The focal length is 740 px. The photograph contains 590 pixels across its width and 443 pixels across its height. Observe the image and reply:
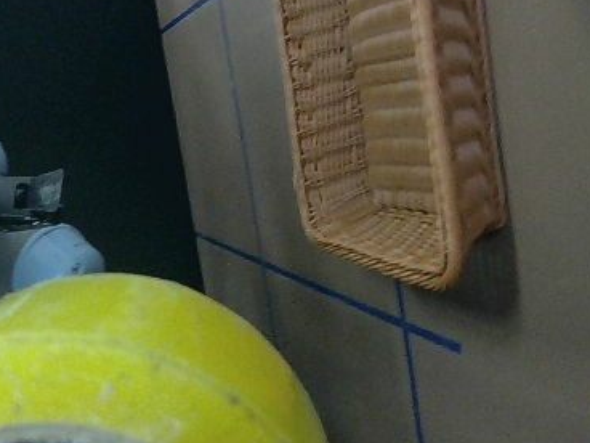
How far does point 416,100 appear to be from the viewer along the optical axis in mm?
595

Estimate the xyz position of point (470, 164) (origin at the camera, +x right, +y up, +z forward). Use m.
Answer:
(0.118, 0.039, 0.508)

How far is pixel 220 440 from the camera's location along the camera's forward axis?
10.8 cm

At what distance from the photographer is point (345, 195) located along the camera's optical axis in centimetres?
69.7

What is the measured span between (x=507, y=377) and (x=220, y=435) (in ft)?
1.67

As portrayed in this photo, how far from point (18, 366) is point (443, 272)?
0.42 metres

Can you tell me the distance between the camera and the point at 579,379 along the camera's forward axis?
0.51 meters

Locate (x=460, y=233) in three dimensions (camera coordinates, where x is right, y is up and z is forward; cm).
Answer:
(10.8, -0.7, 49.7)

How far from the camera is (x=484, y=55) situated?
1.679ft

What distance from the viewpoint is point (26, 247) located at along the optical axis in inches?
24.92

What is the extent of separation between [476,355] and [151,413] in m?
0.54

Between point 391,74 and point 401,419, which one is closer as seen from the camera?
point 391,74

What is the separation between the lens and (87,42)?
1367 mm

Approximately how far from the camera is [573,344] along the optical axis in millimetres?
503

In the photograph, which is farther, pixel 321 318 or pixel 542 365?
pixel 321 318

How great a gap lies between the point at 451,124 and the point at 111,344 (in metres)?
0.41

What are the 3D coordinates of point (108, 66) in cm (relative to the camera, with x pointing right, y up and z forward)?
(-35.8, 29.7, 138.6)

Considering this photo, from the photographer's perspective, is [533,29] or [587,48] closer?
[587,48]

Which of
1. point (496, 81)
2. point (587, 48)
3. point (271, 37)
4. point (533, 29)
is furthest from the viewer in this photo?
point (271, 37)

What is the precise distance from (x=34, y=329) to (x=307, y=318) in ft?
2.81

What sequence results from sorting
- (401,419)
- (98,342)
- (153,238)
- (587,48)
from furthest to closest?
1. (153,238)
2. (401,419)
3. (587,48)
4. (98,342)

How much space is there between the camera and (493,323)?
58.3 cm

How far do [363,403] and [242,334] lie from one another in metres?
0.74
